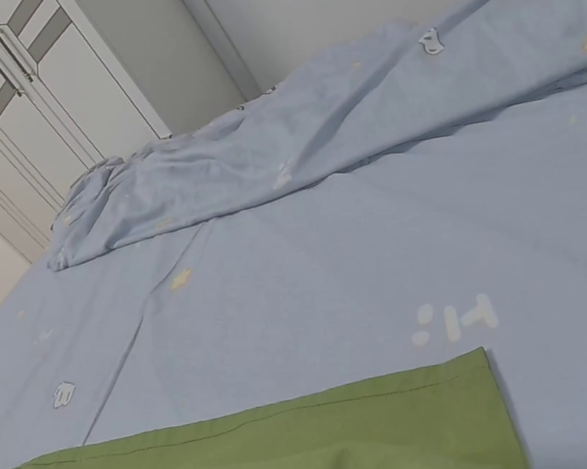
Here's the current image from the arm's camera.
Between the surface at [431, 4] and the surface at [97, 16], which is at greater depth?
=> surface at [431, 4]
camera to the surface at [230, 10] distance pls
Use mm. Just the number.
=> 1329
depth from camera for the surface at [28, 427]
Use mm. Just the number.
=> 343
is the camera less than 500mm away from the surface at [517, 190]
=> Yes
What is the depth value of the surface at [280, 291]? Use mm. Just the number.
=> 301
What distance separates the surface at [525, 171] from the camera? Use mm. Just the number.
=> 266
